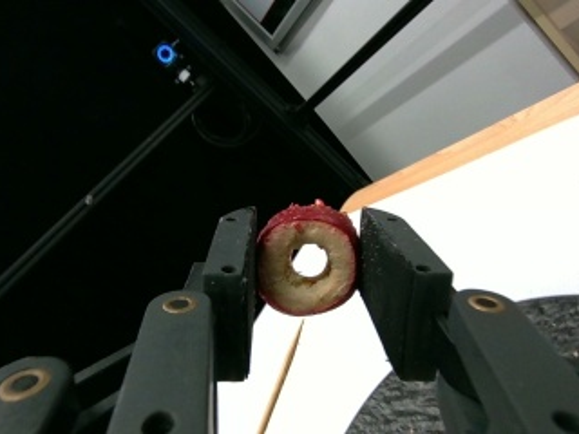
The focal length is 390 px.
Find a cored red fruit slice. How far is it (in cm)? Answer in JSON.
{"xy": [299, 293], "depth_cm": 10.7}
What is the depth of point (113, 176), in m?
1.213
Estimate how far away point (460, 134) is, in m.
1.451
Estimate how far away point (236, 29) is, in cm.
147.2
